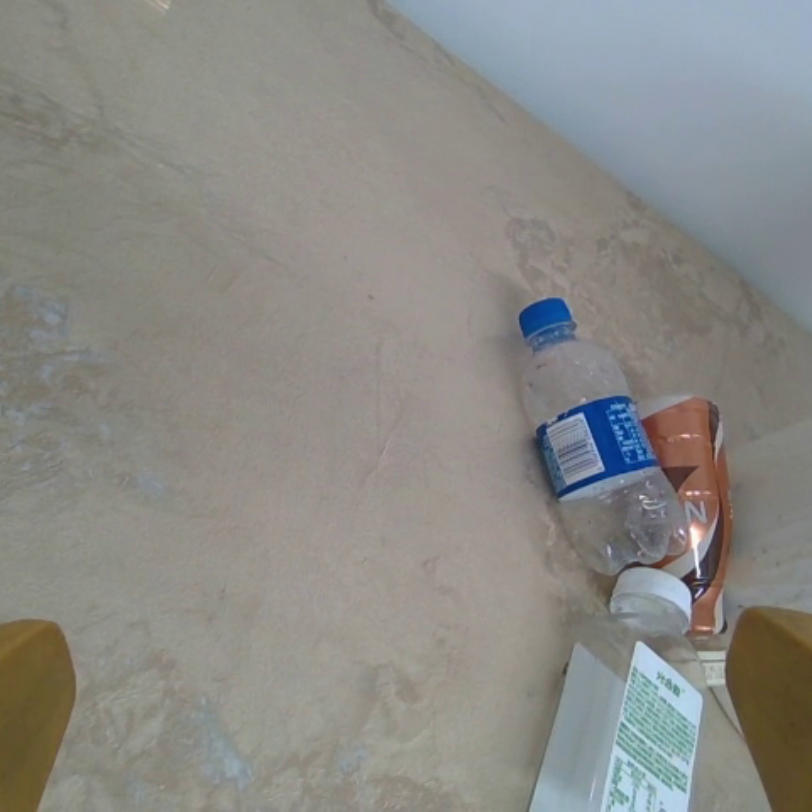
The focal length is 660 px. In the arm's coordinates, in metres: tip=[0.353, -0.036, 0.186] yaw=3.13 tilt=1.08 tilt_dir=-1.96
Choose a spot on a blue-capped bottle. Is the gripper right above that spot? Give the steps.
Blue-capped bottle: pixel (621, 515)
Going straight down, the gripper lands at: (98, 708)
Gap right in the picture: about 0.228 m
Gap up in the picture: about 0.101 m
Picture right, in the arm's axes = (cos(yaw), sin(yaw)) = (cos(3.13), sin(3.13)) = (-1.000, 0.012)
Picture up, in the arm's axes = (-sin(yaw), cos(yaw)) = (-0.012, -1.000)
Move = gap right * picture right + gap up * picture up = 0.228 * (-1.000, 0.012) + 0.101 * (-0.012, -1.000) = (-0.229, -0.098) m
Goal = tip + move = (0.353, -0.036) + (-0.229, -0.098) = (0.124, -0.134) m
Length of the move = sqrt((-0.229)^2 + (-0.098)^2) = 0.249 m
Lined up (within 0.02 m)? 0.249 >= 0.02, so no
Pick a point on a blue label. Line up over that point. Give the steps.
Blue label: pixel (594, 440)
Going straight down, the gripper lands at: (98, 708)
Gap right in the picture: about 0.208 m
Gap up in the picture: about 0.136 m
Picture right, in the arm's axes = (cos(yaw), sin(yaw)) = (cos(3.13), sin(3.13)) = (-1.000, 0.012)
Picture up, in the arm's axes = (-sin(yaw), cos(yaw)) = (-0.012, -1.000)
Move = gap right * picture right + gap up * picture up = 0.208 * (-1.000, 0.012) + 0.136 * (-0.012, -1.000) = (-0.210, -0.134) m
Goal = tip + move = (0.353, -0.036) + (-0.210, -0.134) = (0.143, -0.170) m
Length of the move = sqrt((-0.210)^2 + (-0.134)^2) = 0.249 m
Lined up already (within 0.02 m)? 0.249 >= 0.02, so no
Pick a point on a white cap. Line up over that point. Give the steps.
White cap: pixel (640, 579)
Going straight down, the gripper lands at: (98, 708)
Gap right in the picture: about 0.257 m
Gap up in the picture: about 0.075 m
Picture right, in the arm's axes = (cos(yaw), sin(yaw)) = (cos(3.13), sin(3.13)) = (-1.000, 0.012)
Picture up, in the arm's axes = (-sin(yaw), cos(yaw)) = (-0.012, -1.000)
Move = gap right * picture right + gap up * picture up = 0.257 * (-1.000, 0.012) + 0.075 * (-0.012, -1.000) = (-0.258, -0.072) m
Goal = tip + move = (0.353, -0.036) + (-0.258, -0.072) = (0.095, -0.108) m
Length of the move = sqrt((-0.258)^2 + (-0.072)^2) = 0.268 m
Lined up already (within 0.02 m)? 0.268 >= 0.02, so no
